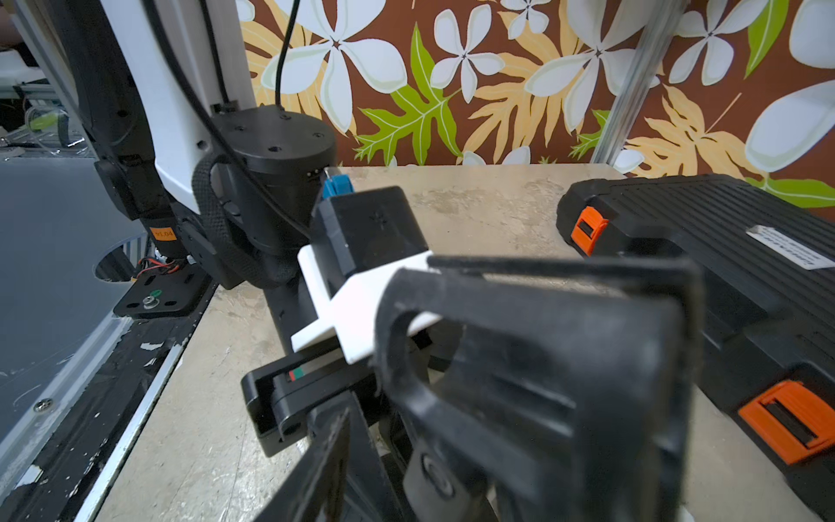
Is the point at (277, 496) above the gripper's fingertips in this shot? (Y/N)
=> N
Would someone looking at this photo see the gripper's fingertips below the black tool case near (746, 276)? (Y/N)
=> Y
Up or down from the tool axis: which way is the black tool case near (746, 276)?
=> Down
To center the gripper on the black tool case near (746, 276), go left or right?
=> Right
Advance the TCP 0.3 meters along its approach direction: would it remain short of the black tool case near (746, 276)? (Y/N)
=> N
